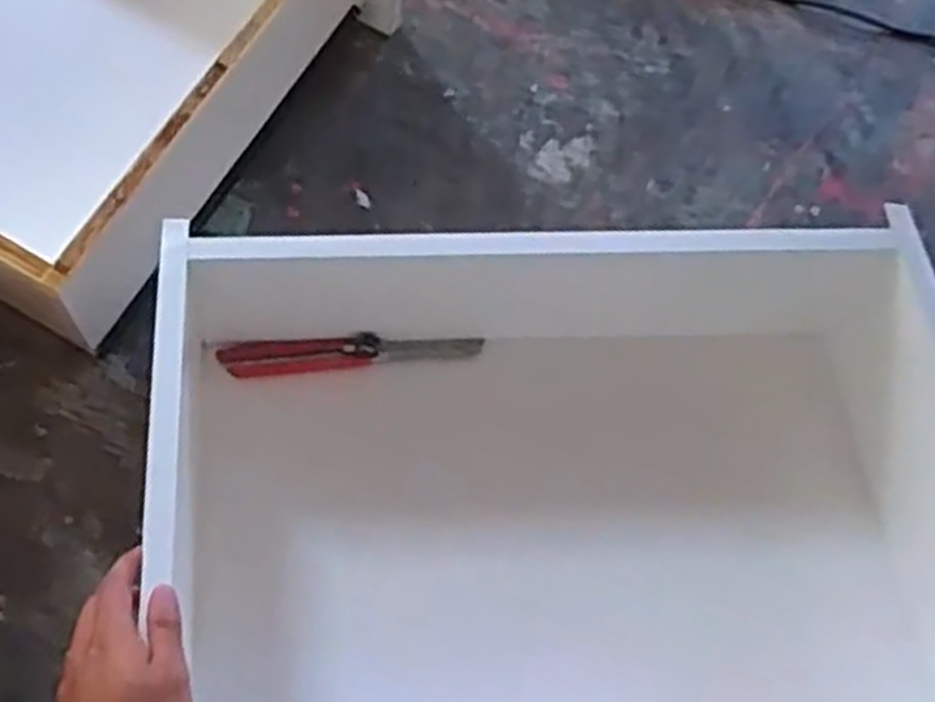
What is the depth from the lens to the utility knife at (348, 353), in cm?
89.1
